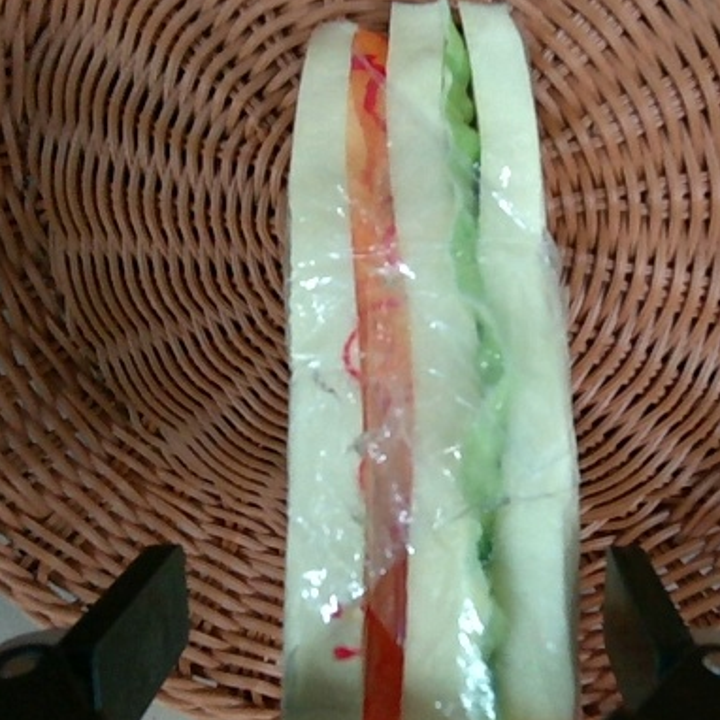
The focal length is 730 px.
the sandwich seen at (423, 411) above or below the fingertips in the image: above
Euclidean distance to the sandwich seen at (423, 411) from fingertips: 5.8 cm
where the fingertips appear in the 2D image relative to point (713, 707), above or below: above
